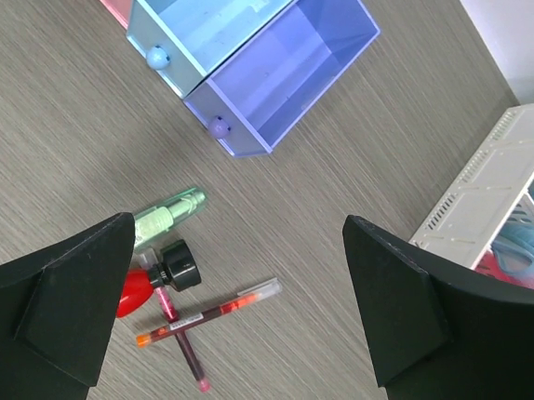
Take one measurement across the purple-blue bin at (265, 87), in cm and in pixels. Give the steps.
Real size ≈ 18.2 cm
Edges: (214, 137), (362, 4)
Size in the image = sqrt((362 - 214)^2 + (137 - 4)^2) = 199 px
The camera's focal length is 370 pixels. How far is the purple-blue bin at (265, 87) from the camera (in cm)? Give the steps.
Depth = focal length * real size / size in the image = 370 * 18.2 / 199 = 33.8 cm
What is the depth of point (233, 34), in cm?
35.4
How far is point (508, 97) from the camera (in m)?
0.50
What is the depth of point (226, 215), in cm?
34.9
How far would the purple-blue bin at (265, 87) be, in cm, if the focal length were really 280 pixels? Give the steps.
Depth = focal length * real size / size in the image = 280 * 18.2 / 199 = 25.6 cm
